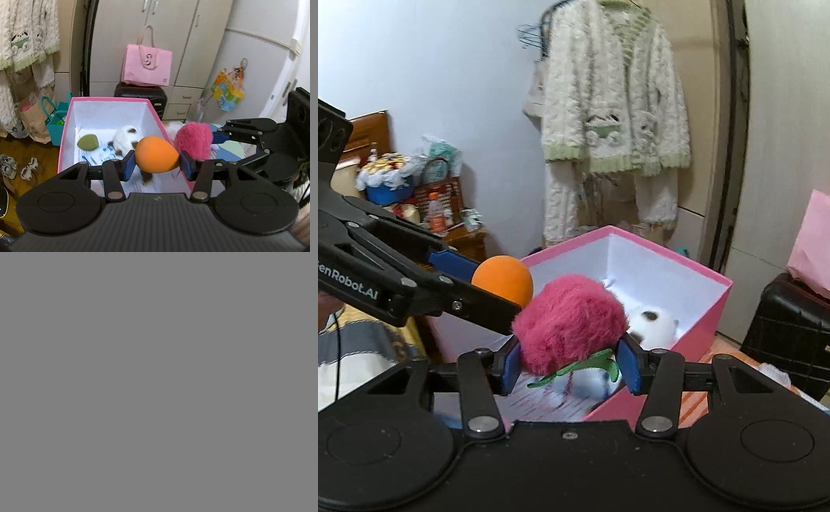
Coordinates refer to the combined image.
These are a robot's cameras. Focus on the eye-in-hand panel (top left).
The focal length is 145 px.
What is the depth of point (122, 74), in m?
0.91
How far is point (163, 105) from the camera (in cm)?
101.2
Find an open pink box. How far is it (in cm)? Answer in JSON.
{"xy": [108, 100], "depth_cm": 35.1}
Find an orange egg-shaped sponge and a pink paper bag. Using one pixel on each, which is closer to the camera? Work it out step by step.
Orange egg-shaped sponge: pixel (156, 154), depth ~ 13.9 cm
Pink paper bag: pixel (148, 66), depth ~ 91.4 cm
Comparison: 13.9 < 91.4
Answer: orange egg-shaped sponge
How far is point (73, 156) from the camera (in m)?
0.29
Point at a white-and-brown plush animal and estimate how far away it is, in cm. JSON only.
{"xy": [125, 139], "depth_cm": 31.5}
